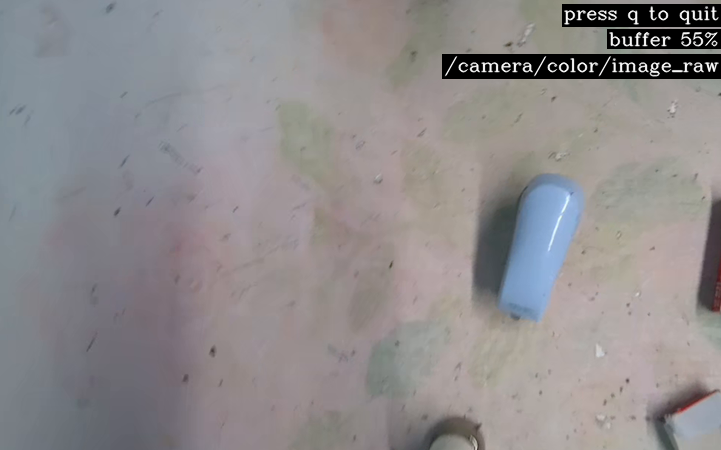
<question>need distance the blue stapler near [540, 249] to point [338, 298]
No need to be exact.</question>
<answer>I'd say 11 centimeters.</answer>
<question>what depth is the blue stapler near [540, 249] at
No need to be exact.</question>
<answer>Its depth is about 20 centimeters.</answer>
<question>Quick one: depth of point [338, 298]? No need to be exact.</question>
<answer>Its depth is about 26 centimeters.</answer>
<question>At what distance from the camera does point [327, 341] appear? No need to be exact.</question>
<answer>26 centimeters or so.</answer>
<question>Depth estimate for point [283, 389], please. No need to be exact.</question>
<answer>Estimated at 26 centimeters.</answer>
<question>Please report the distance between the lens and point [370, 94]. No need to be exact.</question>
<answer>It's roughly 27 centimeters from the lens.</answer>
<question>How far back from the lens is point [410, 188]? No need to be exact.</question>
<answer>Roughly 26 centimeters.</answer>
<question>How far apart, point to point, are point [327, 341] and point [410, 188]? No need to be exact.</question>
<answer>Roughly 8 centimeters in a straight line.</answer>
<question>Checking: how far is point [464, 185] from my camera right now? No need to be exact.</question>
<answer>25 centimeters, roughly.</answer>
